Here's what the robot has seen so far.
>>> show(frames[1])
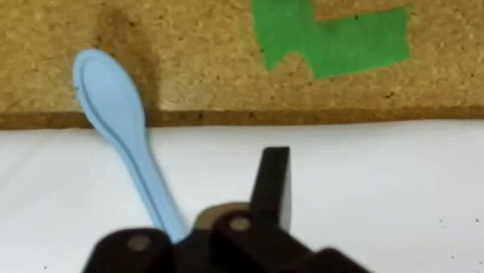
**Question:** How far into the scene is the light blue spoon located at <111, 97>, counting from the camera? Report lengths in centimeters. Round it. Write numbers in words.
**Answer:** Twenty-two centimetres

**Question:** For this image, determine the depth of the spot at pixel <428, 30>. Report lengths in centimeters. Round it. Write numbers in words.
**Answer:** Twenty-two centimetres

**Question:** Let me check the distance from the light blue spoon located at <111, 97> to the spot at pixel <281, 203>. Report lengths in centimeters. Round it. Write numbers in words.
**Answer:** Eleven centimetres

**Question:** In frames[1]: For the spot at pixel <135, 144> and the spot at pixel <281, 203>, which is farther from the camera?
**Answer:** The spot at pixel <135, 144>

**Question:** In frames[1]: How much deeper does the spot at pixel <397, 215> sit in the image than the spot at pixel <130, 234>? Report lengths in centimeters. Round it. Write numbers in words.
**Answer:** Thirteen centimetres

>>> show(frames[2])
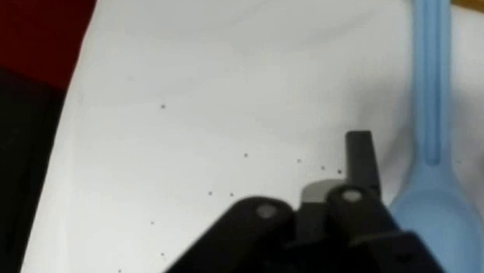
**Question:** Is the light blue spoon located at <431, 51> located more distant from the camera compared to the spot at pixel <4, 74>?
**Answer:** No

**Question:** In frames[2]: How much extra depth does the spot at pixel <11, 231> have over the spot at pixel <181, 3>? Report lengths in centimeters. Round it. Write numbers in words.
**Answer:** Ninety-four centimetres

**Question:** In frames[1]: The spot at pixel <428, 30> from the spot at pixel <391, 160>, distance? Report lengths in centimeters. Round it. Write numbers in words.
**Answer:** Six centimetres

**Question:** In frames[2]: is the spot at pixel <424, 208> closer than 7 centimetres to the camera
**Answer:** No

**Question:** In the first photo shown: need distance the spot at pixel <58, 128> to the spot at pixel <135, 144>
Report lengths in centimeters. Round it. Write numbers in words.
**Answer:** Three centimetres

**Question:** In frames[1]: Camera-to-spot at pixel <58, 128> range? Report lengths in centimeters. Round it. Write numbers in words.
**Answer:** Twenty-three centimetres

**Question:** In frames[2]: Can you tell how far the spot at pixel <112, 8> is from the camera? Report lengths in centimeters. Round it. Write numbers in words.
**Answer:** Nineteen centimetres

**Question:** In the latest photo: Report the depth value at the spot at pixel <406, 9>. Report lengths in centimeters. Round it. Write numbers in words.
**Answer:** Sixteen centimetres

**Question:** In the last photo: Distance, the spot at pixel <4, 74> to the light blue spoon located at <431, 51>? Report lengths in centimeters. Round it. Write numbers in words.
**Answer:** Ninety-nine centimetres

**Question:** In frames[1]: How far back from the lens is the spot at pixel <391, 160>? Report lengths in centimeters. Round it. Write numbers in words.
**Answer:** Twenty-four centimetres

